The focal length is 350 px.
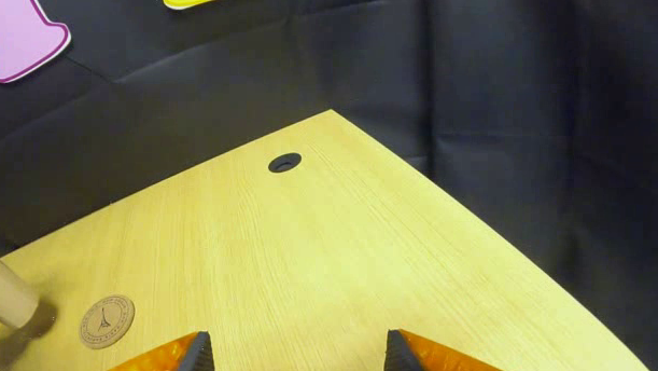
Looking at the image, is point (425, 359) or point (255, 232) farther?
point (255, 232)

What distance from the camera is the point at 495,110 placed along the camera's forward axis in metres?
0.55

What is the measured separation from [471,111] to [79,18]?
66.3 centimetres

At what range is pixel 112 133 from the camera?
494mm

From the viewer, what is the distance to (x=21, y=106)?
0.38 meters

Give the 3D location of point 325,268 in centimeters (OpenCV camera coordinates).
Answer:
(-0.2, 9.0, 33.0)

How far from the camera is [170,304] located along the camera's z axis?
323 mm

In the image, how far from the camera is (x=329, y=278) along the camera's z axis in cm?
31.7

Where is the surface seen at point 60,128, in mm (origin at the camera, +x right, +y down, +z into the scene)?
(-434, -109, 442)

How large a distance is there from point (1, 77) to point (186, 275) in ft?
1.52

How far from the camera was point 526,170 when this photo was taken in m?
0.58

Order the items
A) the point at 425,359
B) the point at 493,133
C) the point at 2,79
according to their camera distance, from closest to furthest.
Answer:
the point at 425,359 < the point at 2,79 < the point at 493,133

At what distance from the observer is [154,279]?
0.36m

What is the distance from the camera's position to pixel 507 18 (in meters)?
0.44

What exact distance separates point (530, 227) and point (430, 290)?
0.49 m

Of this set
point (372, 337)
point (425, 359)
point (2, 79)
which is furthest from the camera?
point (2, 79)

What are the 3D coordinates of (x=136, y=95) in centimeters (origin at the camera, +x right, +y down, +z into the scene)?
(-30.1, -16.5, 47.7)

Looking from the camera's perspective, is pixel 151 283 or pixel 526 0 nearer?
pixel 151 283

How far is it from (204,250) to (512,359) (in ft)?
1.15

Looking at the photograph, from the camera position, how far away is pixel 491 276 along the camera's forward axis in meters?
0.27

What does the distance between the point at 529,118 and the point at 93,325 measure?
722 millimetres

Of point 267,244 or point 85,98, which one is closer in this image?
point 267,244

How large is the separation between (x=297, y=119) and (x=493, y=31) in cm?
39.2
